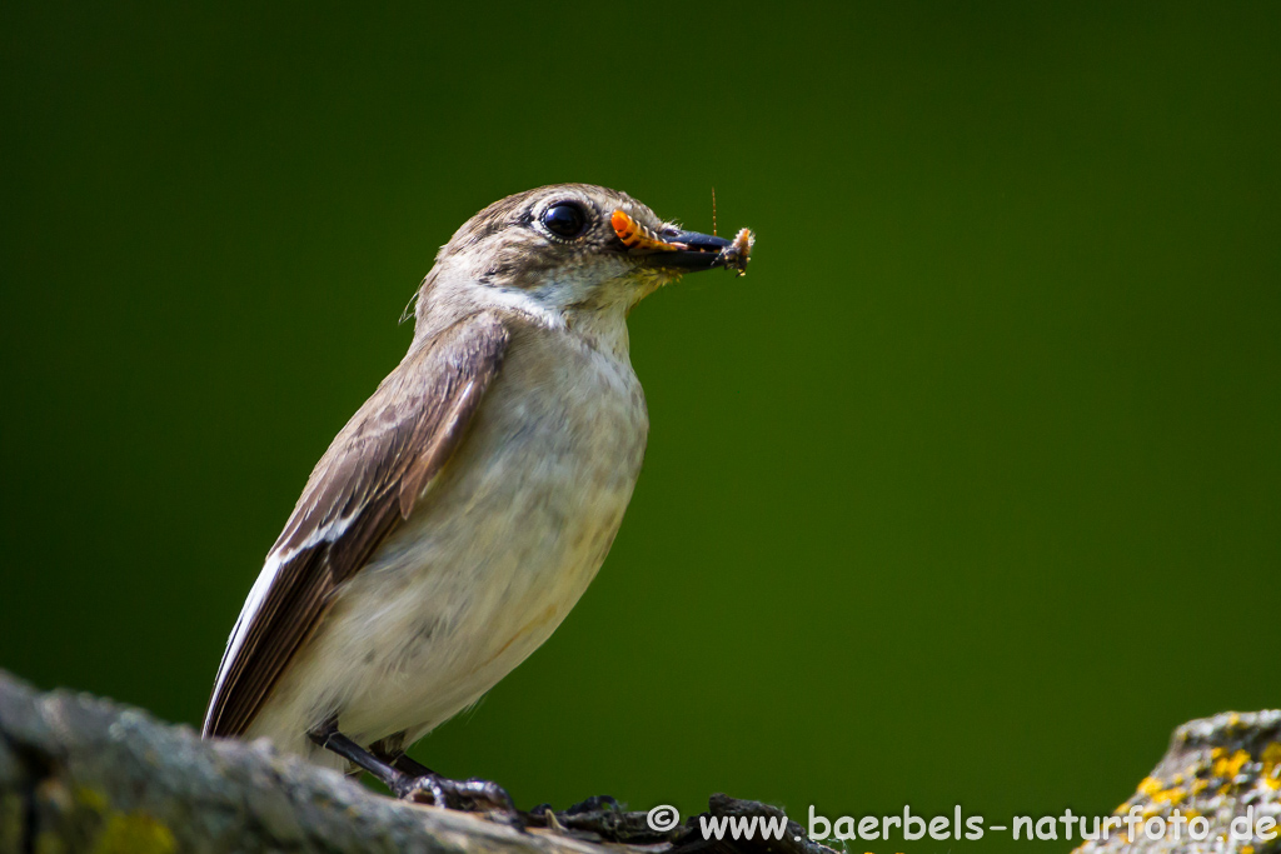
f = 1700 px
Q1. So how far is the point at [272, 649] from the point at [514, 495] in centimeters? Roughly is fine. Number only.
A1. 4

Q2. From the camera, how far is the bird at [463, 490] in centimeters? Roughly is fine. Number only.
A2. 23

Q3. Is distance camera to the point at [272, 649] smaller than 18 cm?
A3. no

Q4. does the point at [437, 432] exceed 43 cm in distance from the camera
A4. no

